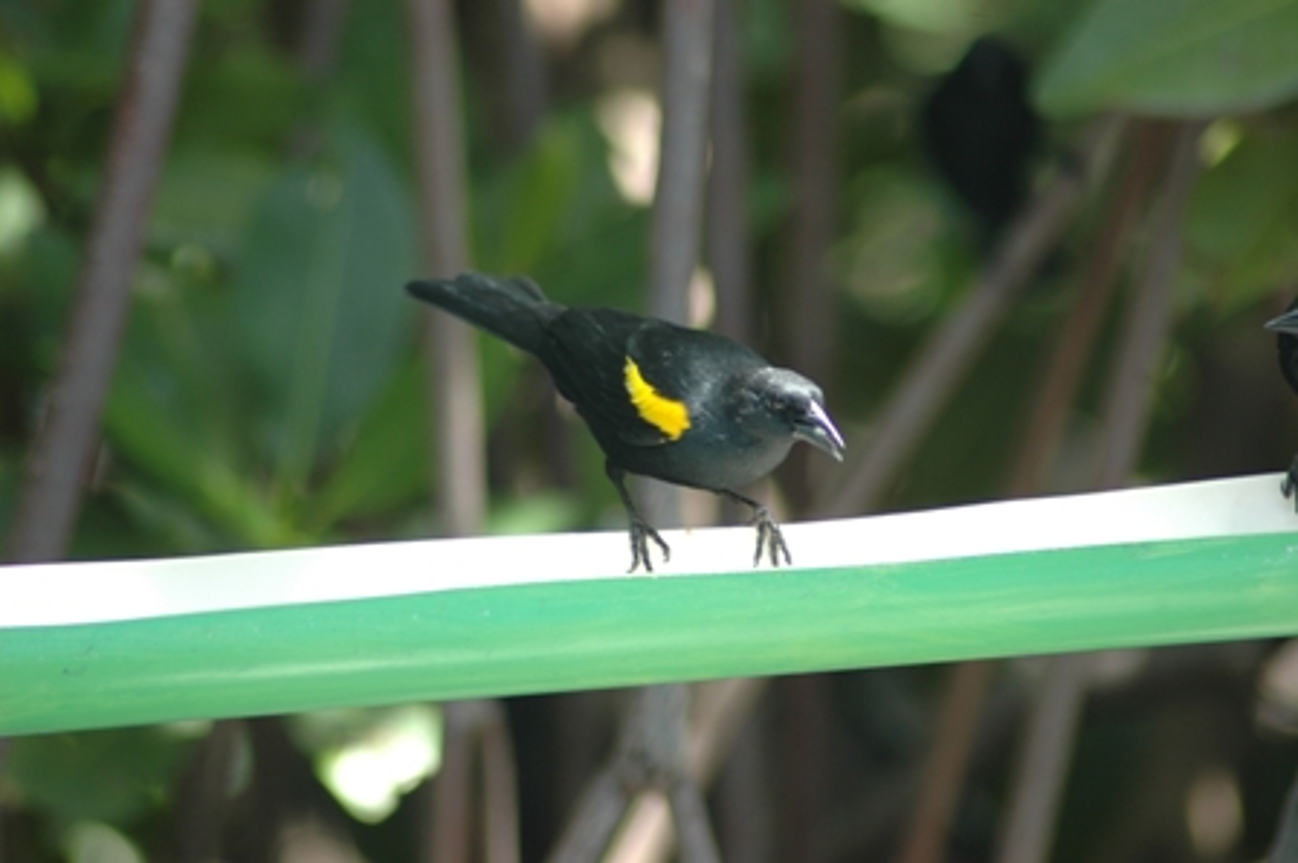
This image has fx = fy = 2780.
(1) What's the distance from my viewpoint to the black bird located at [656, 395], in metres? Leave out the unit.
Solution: 1.128
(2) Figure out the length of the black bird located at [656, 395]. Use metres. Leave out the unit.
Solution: 0.190
